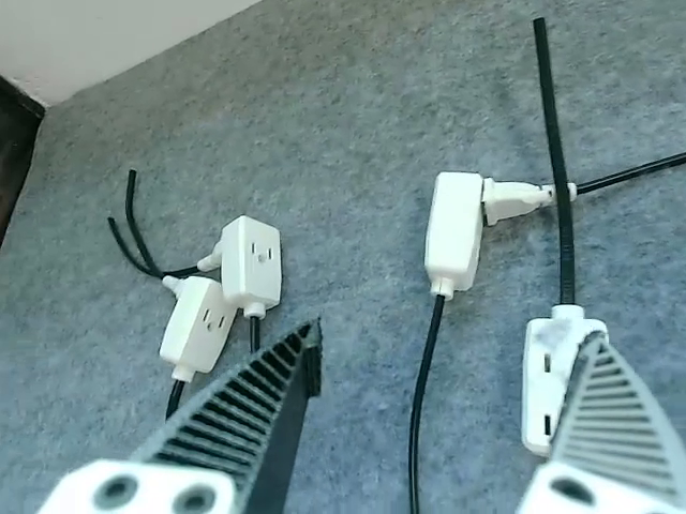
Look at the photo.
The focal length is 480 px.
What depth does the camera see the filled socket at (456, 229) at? Around 9.3 inches.
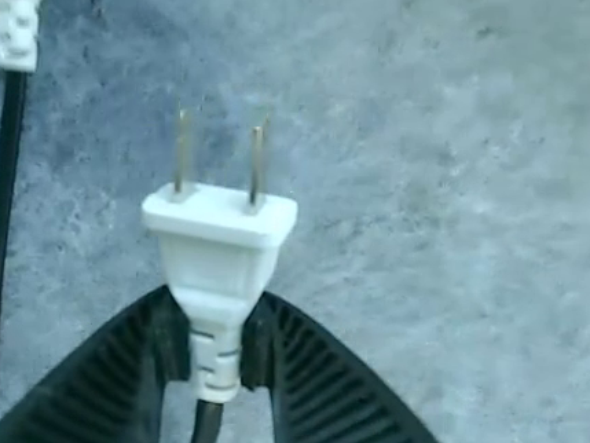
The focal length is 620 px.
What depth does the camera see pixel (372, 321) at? Around 6.7 inches.
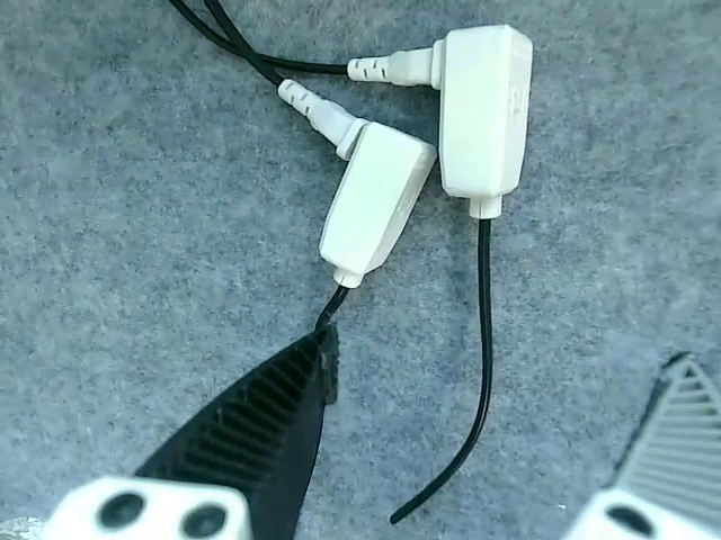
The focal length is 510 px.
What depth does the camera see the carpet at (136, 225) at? Around 9.3 inches.
